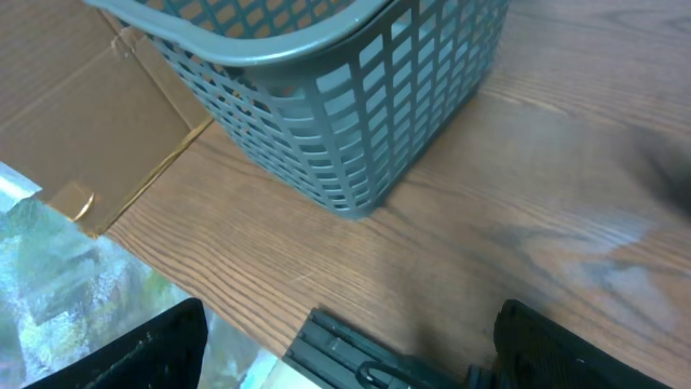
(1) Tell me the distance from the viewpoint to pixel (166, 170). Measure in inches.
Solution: 22.2 inches
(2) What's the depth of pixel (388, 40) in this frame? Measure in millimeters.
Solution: 242 millimeters
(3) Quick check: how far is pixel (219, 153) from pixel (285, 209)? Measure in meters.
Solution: 0.170 meters
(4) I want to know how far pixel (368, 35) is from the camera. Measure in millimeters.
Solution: 221 millimeters
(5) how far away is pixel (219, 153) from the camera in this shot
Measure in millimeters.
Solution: 560 millimeters
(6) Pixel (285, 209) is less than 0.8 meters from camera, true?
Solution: yes
